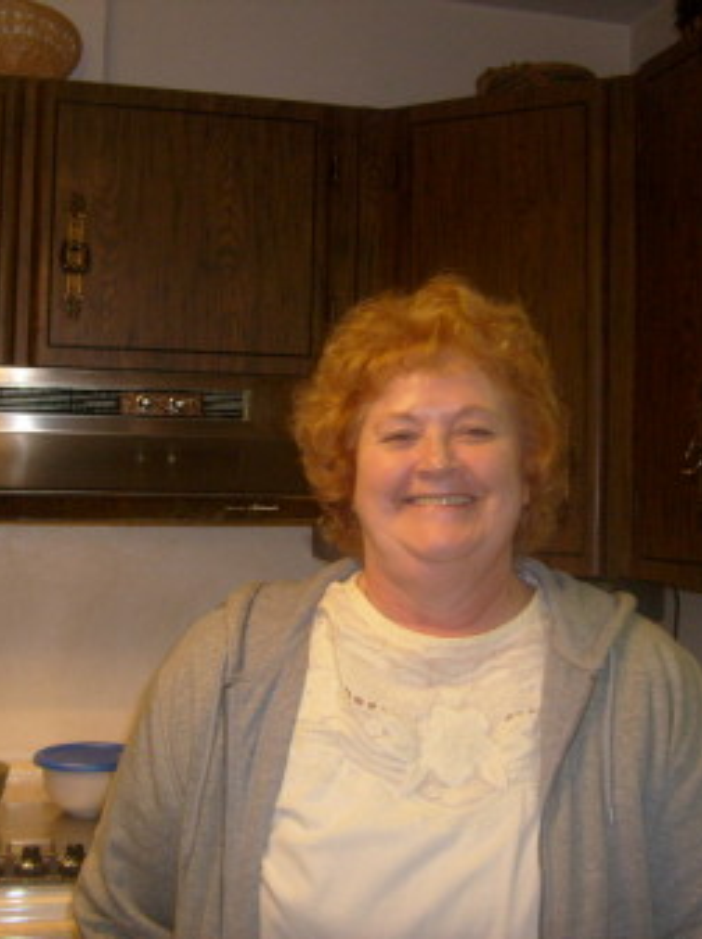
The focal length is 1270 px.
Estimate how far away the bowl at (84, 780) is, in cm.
218.0
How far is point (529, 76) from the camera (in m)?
2.067
